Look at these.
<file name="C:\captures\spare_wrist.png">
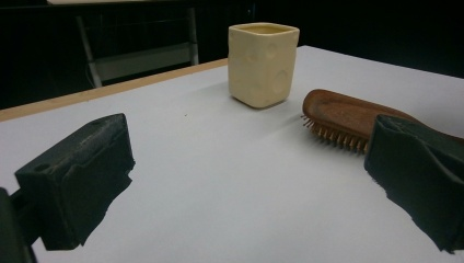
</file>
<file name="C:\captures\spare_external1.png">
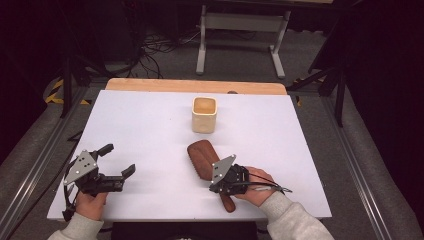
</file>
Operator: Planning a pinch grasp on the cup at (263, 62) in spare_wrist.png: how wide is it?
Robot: 3.9 inches
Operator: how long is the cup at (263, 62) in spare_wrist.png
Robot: 5.5 inches
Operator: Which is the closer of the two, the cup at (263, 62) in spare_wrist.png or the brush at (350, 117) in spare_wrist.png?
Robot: the brush
